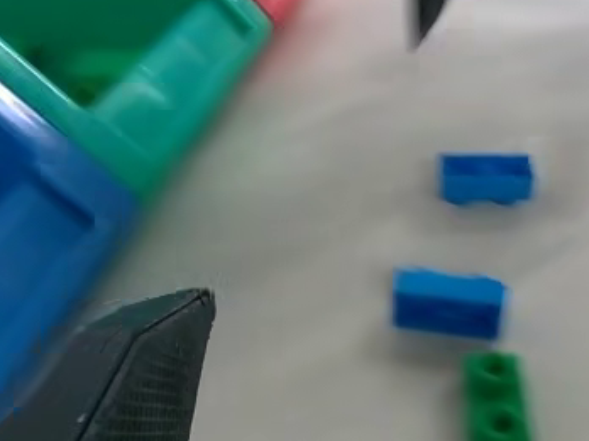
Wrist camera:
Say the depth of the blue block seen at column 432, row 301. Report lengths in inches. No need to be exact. 7 in from the camera.
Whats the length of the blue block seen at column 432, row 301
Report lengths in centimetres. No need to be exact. About 3 cm, I think.
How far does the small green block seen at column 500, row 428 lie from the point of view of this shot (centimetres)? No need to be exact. Around 17 cm.
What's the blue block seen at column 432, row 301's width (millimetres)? 17 mm or so.
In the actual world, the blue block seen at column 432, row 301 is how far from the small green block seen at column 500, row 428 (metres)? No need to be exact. Best guess: 0.04 m.
